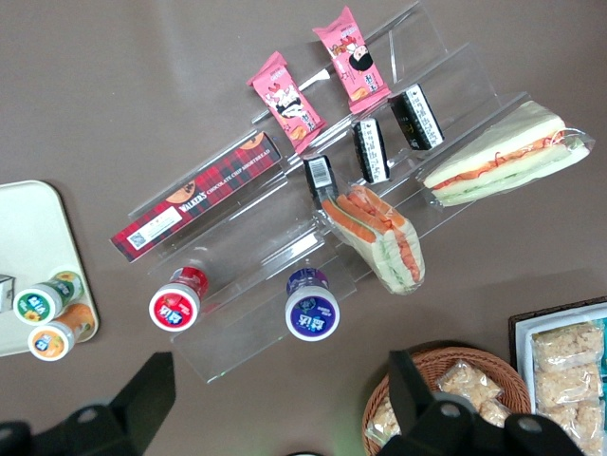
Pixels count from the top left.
lateral correction for the sandwich at 384,237 (inches; positive means right) = 3.1
the sandwich at 384,237 ahead of fingertips along the gripper's pointing direction (inches) = 7.1
